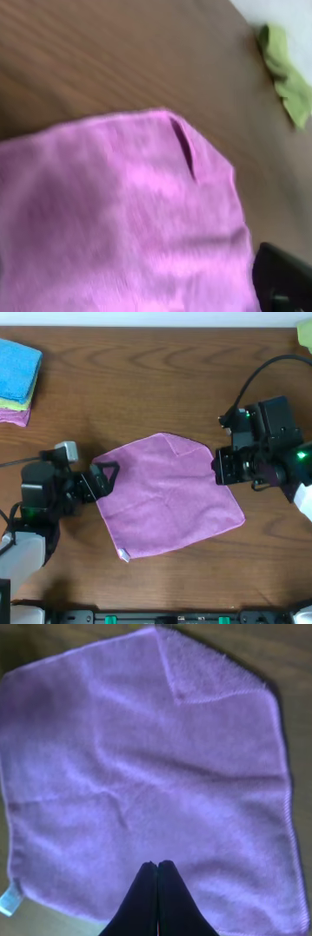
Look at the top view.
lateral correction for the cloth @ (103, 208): 13 mm to the left
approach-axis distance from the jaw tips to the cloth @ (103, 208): 86 mm
